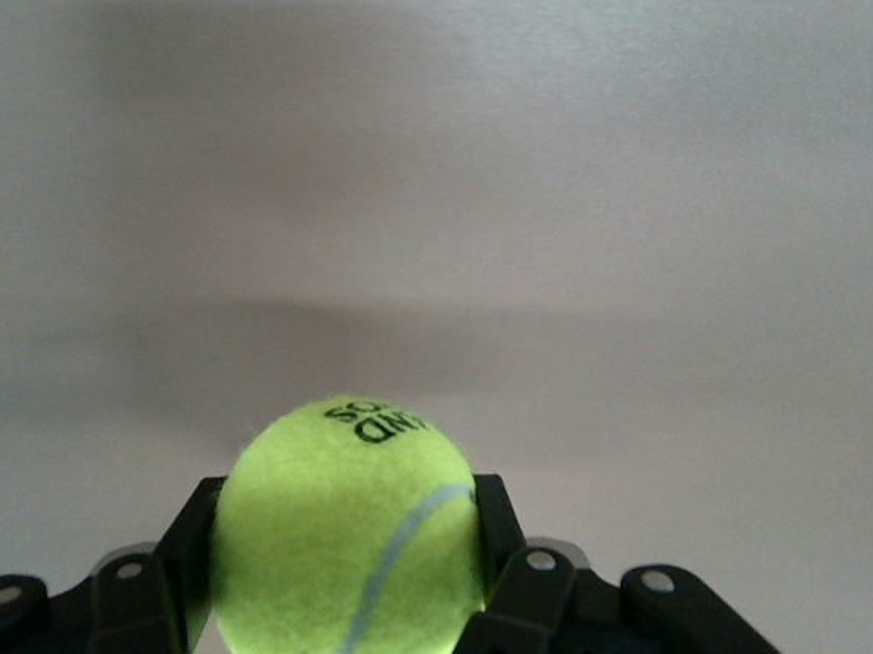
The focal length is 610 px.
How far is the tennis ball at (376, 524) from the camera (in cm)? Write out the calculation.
True size ~ 5.8 cm
Opposite edges: (215, 524), (476, 524)
Apparent size = 476 - 215 = 261 px
Depth = focal length * true size / apparent size = 610 * 5.8 / 261 = 13.6 cm
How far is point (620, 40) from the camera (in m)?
0.183
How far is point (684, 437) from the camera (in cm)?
24.5
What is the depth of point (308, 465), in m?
0.134
